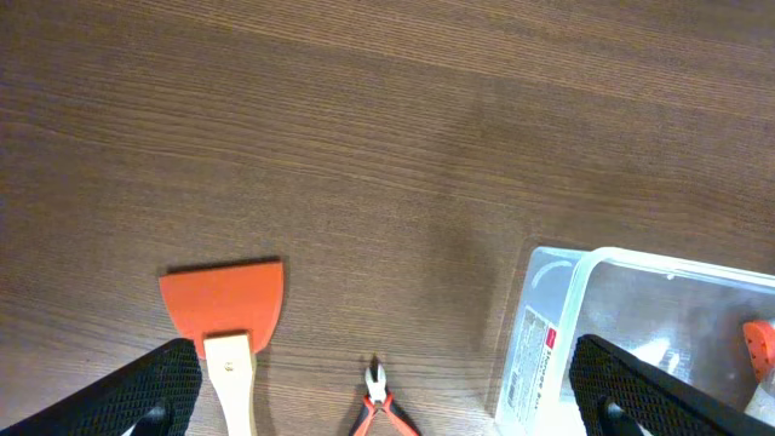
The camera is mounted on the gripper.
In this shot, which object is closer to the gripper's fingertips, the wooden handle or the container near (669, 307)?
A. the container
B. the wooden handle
B.

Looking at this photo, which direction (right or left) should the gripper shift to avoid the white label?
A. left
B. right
A.

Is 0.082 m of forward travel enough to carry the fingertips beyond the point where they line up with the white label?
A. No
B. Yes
A.

